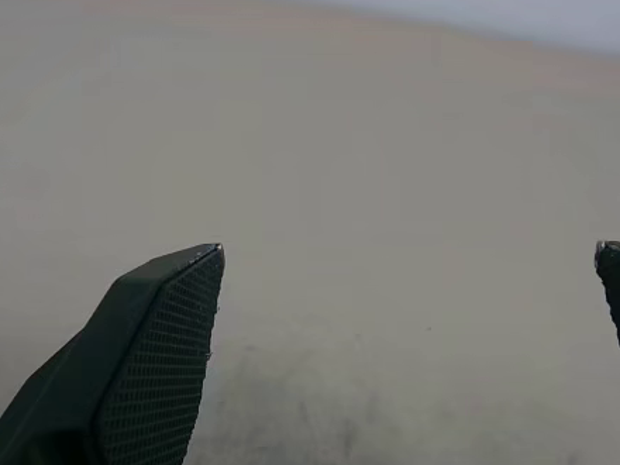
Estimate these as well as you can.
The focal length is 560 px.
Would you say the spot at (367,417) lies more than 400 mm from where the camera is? no
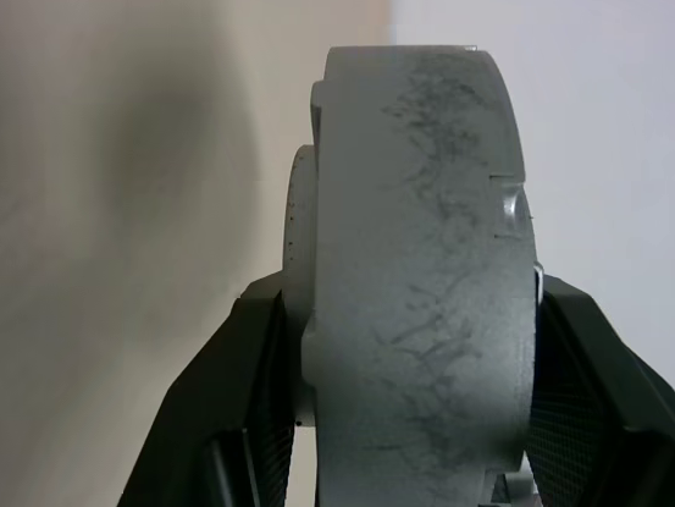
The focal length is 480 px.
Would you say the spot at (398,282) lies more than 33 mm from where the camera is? yes
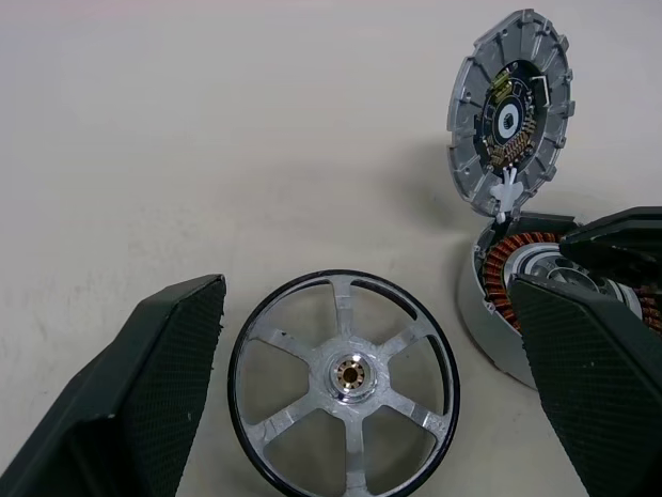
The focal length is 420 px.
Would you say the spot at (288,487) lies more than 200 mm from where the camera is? no
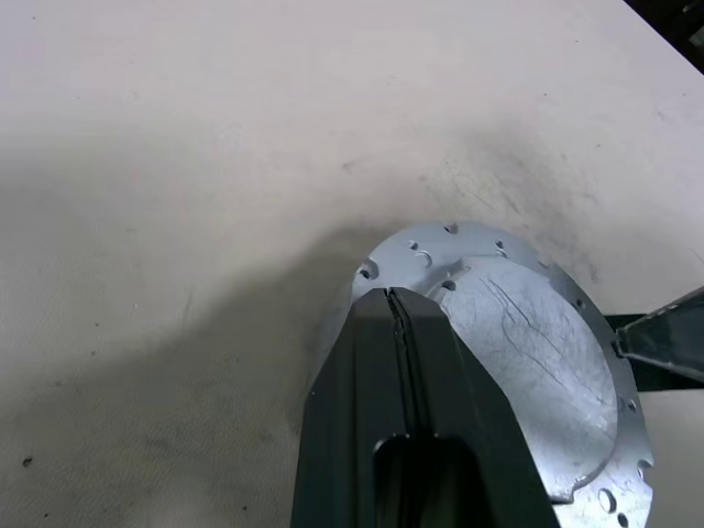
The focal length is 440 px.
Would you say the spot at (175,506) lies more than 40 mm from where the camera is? yes
